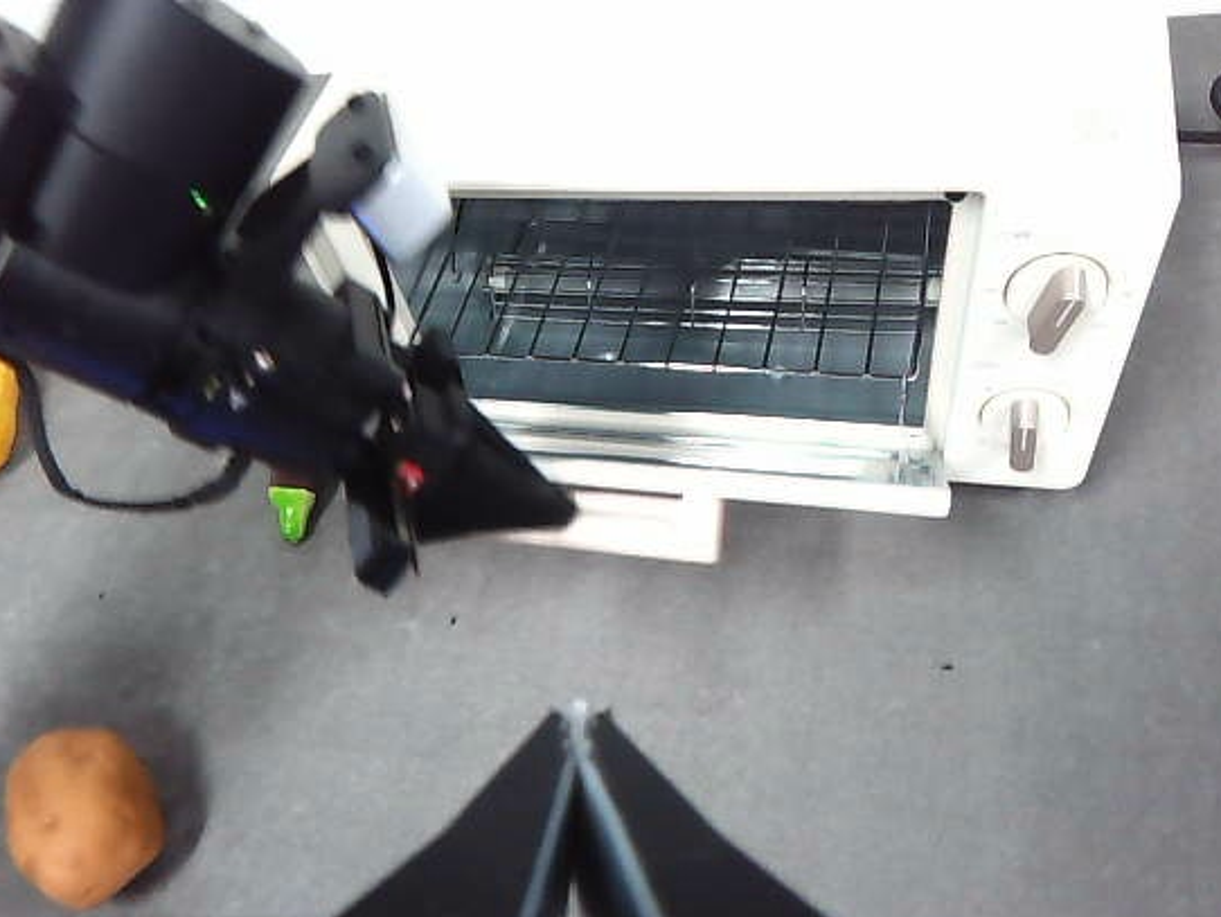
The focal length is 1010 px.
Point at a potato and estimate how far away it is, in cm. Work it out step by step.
Pixel: (84, 812)
Endpoints: (25, 745), (134, 882)
Apparent size = √((134 − 25)² + (882 − 745)²) = 175 px
True size ≈ 8.3 cm
Depth = focal length × true size / apparent size = 1010 × 8.3 / 175 = 47.9 cm
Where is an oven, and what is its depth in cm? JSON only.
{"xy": [794, 93], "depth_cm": 41.1}
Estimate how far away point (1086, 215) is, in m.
0.361
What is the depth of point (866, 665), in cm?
48.8
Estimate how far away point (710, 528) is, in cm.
50.7
